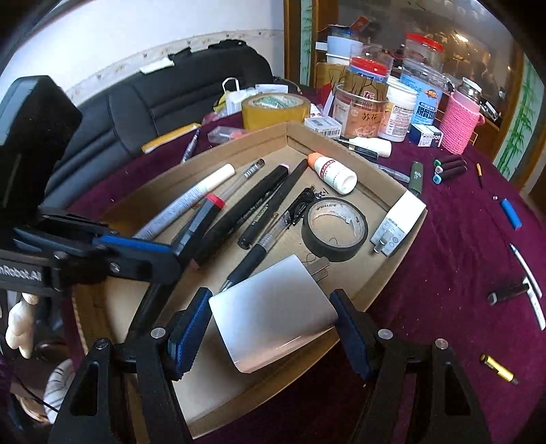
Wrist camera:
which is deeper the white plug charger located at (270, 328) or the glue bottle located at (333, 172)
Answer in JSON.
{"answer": "glue bottle"}
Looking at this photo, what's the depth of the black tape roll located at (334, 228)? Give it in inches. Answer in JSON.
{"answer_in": 7.5}
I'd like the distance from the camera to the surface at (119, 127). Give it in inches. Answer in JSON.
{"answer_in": 28.7}
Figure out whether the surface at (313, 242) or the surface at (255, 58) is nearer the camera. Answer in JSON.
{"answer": "surface at (313, 242)"}
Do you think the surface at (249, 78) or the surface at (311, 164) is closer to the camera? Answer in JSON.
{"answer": "surface at (311, 164)"}
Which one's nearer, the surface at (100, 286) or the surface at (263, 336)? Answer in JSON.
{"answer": "surface at (263, 336)"}
